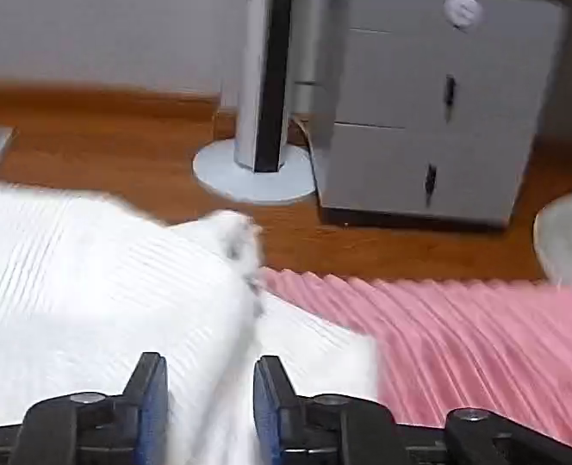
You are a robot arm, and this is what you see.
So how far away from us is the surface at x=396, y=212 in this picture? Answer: 1264 mm
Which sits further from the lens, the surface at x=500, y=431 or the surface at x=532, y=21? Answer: the surface at x=532, y=21
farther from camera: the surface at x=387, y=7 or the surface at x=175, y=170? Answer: the surface at x=175, y=170
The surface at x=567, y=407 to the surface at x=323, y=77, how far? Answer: 1126 mm
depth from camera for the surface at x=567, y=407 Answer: 235 mm
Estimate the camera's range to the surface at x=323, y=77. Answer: 1294 mm
